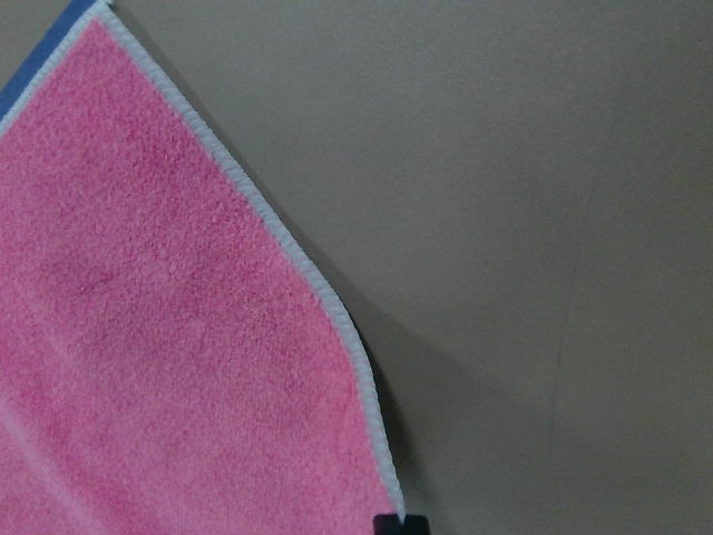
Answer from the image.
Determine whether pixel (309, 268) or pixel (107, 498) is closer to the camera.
Pixel (309, 268) is the nearer one.
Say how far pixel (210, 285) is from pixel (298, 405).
5.8 centimeters
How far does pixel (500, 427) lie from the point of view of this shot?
18.3 centimeters from the camera.
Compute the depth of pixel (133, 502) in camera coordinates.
Depth: 22.1 centimeters.
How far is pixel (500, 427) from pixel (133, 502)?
~15.8 centimeters
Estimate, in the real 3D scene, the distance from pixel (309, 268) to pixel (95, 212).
I get 9.9 centimeters.
